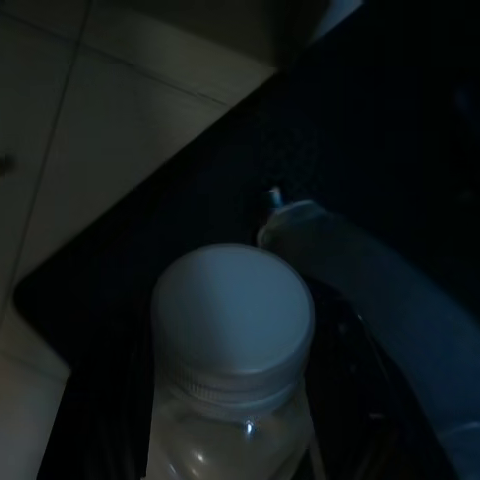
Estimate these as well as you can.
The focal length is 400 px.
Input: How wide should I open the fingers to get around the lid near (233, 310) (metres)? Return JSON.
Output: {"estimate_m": 0.031}
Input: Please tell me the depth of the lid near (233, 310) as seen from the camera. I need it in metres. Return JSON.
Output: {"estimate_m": 0.080}
